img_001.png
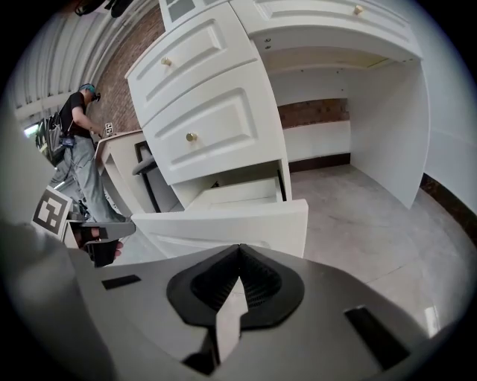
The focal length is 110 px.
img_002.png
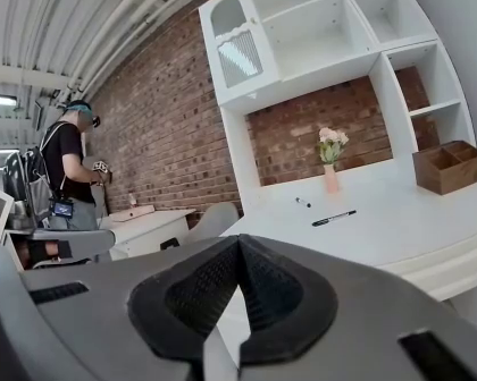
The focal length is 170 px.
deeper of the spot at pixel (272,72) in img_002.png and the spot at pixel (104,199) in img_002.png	the spot at pixel (104,199) in img_002.png
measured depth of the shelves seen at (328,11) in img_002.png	456 mm
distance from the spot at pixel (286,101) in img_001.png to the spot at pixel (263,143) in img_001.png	695 mm
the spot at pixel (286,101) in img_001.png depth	625 mm
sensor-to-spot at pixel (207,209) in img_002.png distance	1153 mm
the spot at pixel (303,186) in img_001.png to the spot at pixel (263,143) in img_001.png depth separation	427 mm
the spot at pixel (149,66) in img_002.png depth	1257 mm
